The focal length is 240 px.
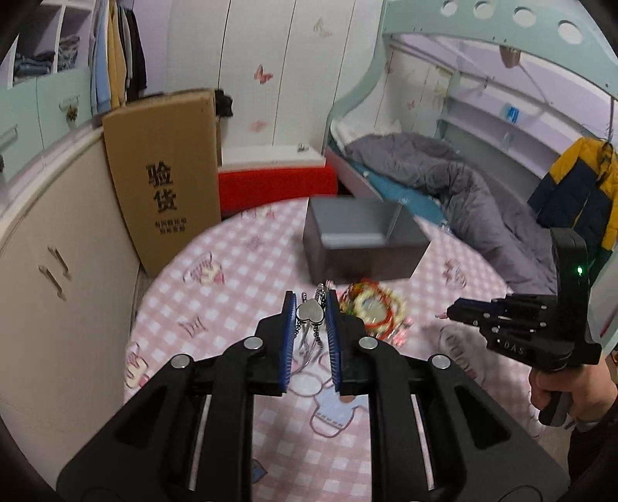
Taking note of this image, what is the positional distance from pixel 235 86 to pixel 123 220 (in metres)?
1.01

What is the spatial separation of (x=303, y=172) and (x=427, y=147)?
0.88 m

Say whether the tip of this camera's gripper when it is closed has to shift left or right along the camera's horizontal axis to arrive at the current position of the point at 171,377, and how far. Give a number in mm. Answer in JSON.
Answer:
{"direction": "left", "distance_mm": 40}

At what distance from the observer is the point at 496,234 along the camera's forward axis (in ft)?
2.27

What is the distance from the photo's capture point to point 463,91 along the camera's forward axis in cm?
150.7

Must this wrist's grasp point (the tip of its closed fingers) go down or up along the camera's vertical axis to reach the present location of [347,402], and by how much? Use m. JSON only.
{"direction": "down", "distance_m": 0.115}

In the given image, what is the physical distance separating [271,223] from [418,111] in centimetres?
198.1

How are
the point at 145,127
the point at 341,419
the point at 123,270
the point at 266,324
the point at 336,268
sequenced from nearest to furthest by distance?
the point at 266,324 → the point at 341,419 → the point at 336,268 → the point at 145,127 → the point at 123,270

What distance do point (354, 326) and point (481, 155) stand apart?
213.8cm

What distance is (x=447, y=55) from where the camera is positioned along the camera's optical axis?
1.33 meters

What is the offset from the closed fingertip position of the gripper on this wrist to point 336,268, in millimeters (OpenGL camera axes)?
(29, 1, -135)

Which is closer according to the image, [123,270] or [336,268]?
[336,268]

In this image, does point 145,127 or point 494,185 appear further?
point 494,185

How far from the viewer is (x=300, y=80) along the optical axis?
1.31m

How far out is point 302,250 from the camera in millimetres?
327

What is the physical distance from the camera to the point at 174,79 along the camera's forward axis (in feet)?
3.30

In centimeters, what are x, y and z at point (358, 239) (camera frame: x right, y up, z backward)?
(7.1, -0.2, -35.7)

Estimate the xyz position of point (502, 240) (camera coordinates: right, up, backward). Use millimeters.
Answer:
(699, -8, -667)

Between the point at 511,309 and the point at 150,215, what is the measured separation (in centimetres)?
111.0

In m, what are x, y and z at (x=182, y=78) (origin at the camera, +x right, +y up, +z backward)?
(-0.763, 0.948, -1.028)

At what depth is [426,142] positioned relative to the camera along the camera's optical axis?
4.755ft

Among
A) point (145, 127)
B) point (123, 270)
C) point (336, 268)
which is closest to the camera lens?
point (336, 268)

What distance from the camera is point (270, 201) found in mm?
1425

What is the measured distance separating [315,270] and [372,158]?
47.88 inches

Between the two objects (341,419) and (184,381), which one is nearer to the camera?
(184,381)

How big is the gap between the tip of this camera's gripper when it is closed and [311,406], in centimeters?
12.1

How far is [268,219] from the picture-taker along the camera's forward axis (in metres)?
0.37
